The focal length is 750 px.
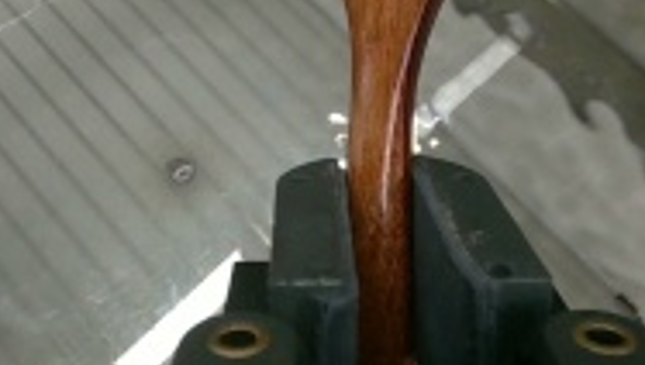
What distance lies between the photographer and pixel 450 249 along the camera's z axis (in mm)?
81

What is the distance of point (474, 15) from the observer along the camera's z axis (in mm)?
199

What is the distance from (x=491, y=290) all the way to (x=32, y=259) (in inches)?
6.47

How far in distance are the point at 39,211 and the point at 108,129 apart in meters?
0.032

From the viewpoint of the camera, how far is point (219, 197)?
221 mm

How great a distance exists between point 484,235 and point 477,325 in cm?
1.2

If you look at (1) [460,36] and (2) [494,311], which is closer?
(2) [494,311]

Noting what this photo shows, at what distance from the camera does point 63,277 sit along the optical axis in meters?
0.205

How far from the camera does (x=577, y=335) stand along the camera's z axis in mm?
70

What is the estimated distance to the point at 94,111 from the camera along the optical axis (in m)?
0.226

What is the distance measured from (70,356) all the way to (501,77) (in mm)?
138

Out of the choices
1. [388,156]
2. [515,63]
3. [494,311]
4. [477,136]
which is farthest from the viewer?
[477,136]

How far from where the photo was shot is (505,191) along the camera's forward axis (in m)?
0.235

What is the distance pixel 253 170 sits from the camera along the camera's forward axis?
0.226 m

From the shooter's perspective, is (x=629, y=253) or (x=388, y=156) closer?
(x=388, y=156)

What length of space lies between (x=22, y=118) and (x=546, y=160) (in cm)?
15.4

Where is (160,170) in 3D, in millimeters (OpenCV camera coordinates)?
(-48, -4, 221)

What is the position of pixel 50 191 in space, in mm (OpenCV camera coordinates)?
(-78, 2, 214)

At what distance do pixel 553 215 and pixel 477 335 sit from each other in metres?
0.163

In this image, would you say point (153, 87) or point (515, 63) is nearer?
point (515, 63)

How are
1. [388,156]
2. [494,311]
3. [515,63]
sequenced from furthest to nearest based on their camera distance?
[515,63], [388,156], [494,311]

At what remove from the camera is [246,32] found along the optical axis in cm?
24.5

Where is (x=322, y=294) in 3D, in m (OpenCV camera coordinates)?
(0.000, 0.011, 0.074)
